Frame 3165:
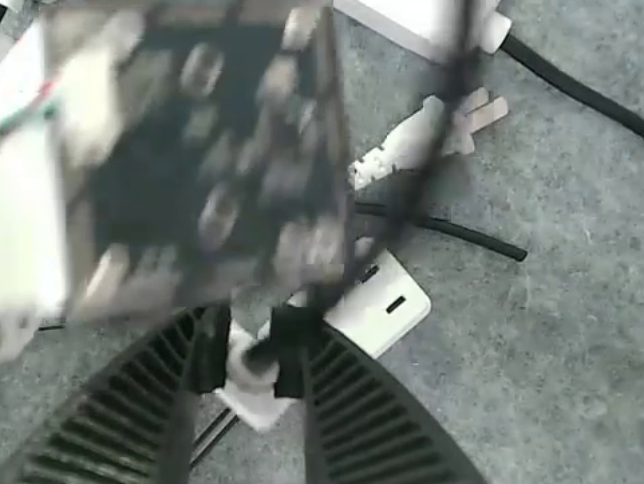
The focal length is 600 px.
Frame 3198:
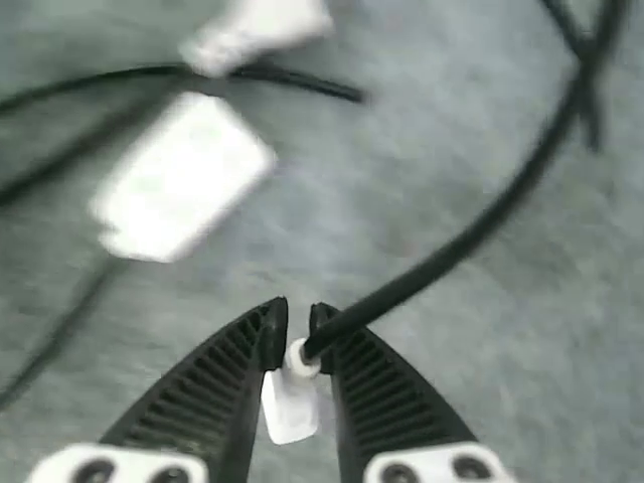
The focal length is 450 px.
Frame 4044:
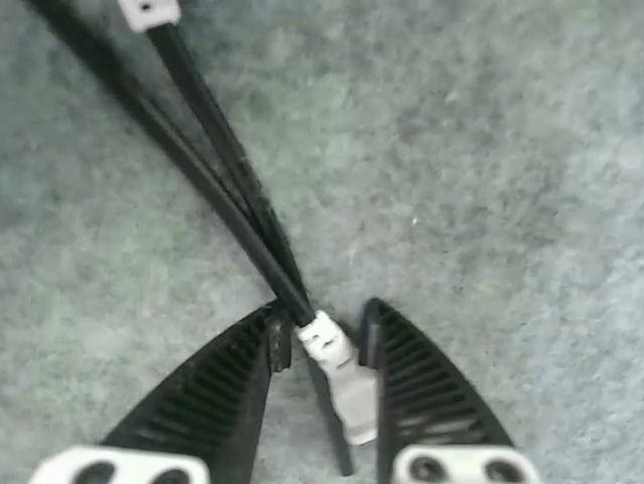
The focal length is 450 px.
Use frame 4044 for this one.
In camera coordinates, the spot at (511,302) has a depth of 5 inches.
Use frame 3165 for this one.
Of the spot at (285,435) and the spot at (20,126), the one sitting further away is the spot at (285,435).
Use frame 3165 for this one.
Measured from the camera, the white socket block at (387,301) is 7 inches away.
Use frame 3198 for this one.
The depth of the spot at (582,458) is 7 inches.
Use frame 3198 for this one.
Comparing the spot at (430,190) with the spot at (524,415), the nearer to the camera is the spot at (430,190).
